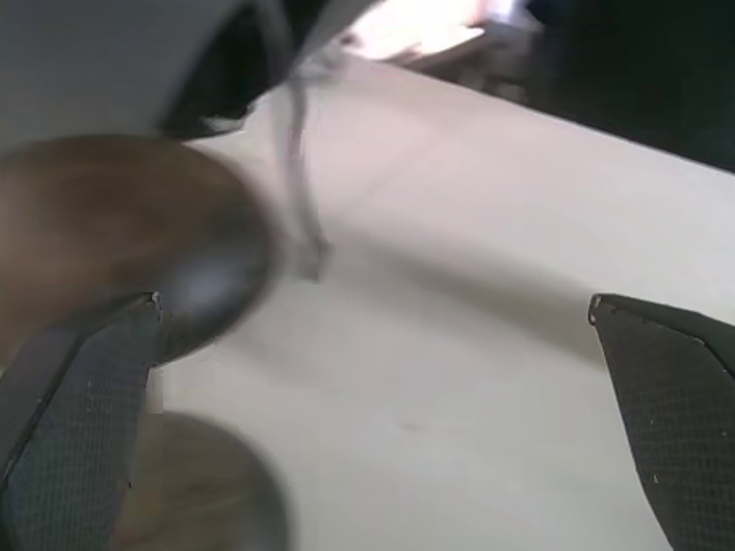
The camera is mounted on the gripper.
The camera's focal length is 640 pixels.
distance from camera to point 456,332 (metres):
0.432
Euclidean distance point 703,474 to point 13,367 (metres):
0.081
point 33,496 distance to camera (metres):
0.061
